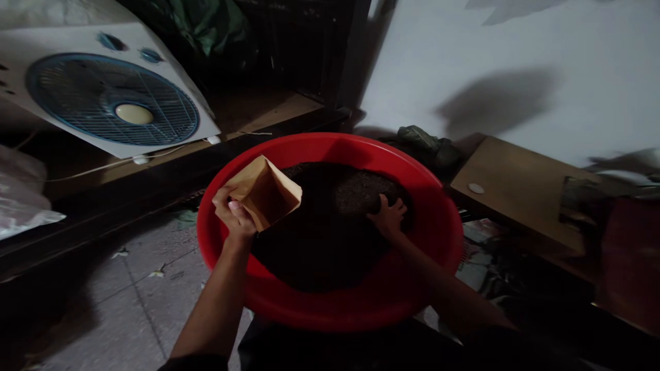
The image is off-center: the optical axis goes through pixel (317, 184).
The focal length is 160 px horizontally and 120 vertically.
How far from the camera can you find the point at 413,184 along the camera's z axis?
49.9 cm

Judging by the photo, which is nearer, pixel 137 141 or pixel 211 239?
pixel 211 239

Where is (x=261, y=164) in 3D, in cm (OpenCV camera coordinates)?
(-10.1, -4.7, 29.2)

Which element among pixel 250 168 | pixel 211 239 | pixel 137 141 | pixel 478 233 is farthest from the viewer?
pixel 478 233

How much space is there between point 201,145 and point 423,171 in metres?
0.74

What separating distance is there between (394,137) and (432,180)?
61.9 cm

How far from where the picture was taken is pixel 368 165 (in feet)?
2.02

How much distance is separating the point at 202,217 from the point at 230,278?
0.17m

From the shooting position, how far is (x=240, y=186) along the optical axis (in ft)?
0.87

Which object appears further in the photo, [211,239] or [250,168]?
[211,239]

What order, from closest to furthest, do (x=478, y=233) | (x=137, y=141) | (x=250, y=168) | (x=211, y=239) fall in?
(x=250, y=168)
(x=211, y=239)
(x=137, y=141)
(x=478, y=233)

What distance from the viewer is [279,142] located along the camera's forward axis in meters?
0.47

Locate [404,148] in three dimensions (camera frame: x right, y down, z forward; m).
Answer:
(0.490, -0.271, 0.917)

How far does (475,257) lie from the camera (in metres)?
1.03

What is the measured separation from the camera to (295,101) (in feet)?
2.50

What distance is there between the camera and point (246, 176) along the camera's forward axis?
0.890 ft

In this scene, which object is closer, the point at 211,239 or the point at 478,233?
the point at 211,239

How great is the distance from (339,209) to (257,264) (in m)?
0.31

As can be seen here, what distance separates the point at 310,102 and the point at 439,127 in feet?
2.14

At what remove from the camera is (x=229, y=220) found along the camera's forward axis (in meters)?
0.25

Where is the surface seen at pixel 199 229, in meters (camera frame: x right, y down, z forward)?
(-0.241, 0.121, 0.332)

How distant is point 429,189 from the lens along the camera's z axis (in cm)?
45.7

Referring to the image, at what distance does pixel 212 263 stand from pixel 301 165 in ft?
1.40
